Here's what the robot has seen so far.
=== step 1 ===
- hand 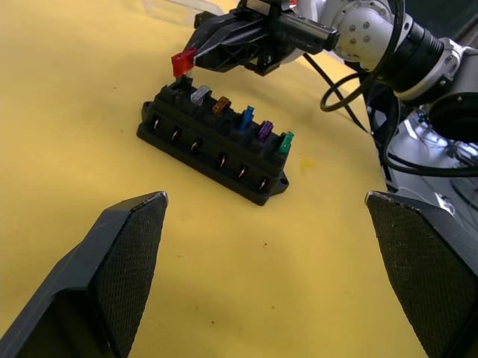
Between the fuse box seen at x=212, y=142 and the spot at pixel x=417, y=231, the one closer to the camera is the spot at pixel x=417, y=231.
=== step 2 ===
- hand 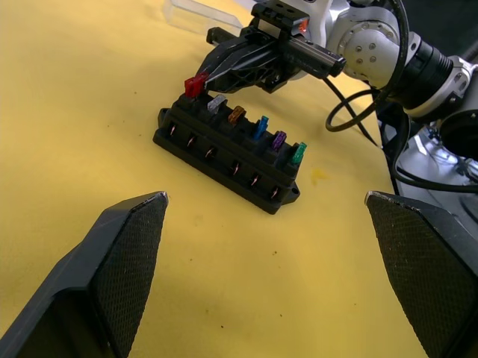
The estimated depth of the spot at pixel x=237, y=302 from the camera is 146 millimetres.
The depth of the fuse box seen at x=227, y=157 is 187 millimetres.
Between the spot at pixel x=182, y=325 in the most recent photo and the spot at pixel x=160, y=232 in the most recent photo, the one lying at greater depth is the spot at pixel x=182, y=325 in the most recent photo.
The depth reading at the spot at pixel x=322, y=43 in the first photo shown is 206 millimetres.
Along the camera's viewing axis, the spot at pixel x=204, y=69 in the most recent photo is 198 millimetres out.
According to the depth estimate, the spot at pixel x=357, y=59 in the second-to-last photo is 295 millimetres from the camera.
